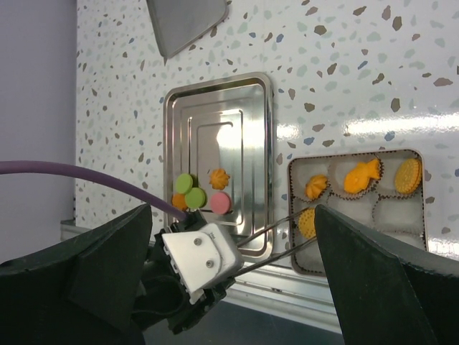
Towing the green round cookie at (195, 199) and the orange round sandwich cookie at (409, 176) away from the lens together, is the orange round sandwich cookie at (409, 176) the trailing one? yes
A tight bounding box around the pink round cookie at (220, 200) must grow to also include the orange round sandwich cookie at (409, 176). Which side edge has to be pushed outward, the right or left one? right
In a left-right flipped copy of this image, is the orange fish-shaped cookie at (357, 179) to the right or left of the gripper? left
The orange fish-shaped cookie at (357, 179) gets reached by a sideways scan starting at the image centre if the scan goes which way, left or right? right
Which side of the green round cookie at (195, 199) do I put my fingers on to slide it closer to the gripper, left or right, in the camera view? left
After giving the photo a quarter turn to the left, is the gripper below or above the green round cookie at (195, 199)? above
